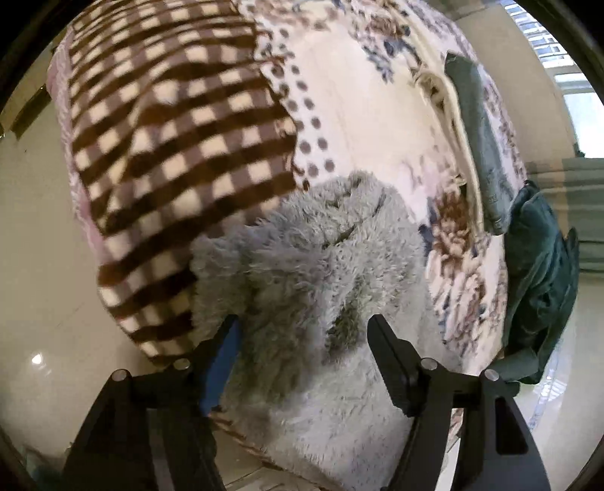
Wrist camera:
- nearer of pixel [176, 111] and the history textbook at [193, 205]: no history textbook in this image
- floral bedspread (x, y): [362, 113]
